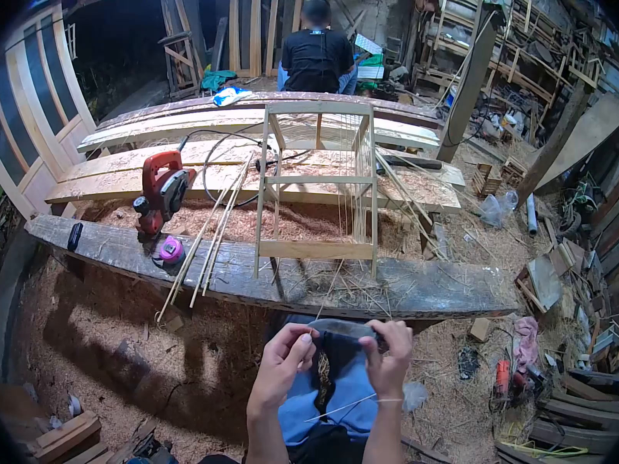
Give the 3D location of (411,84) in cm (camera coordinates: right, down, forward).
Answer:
(129.7, -191.0, 242.8)

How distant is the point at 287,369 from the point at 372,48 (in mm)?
3267

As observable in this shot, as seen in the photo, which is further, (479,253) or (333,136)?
(479,253)

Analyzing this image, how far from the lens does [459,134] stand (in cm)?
106.6

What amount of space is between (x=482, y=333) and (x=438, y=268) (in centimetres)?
79.1

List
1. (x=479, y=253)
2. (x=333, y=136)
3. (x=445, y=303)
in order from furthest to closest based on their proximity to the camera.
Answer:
(x=479, y=253) > (x=333, y=136) > (x=445, y=303)

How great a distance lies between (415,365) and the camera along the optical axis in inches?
32.59

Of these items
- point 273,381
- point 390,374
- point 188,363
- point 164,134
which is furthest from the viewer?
point 164,134

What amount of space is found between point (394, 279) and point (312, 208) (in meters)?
0.701

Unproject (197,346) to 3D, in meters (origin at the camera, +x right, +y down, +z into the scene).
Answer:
(-0.477, 0.483, 0.844)

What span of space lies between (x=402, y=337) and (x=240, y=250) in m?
0.374

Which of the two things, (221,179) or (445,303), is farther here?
(221,179)

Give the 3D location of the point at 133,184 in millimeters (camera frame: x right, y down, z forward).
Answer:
(-639, -175, 678)

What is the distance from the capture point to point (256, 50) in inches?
99.58

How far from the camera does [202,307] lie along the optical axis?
2.920ft

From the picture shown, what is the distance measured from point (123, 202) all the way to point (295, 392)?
151.1 centimetres

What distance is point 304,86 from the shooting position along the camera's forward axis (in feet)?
4.586

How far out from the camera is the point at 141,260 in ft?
1.590

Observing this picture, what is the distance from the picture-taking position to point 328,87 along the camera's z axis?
141.3 centimetres

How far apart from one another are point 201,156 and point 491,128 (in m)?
2.998

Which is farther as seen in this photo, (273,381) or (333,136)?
(333,136)

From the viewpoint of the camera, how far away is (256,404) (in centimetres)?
24.6

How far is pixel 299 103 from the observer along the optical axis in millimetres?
435
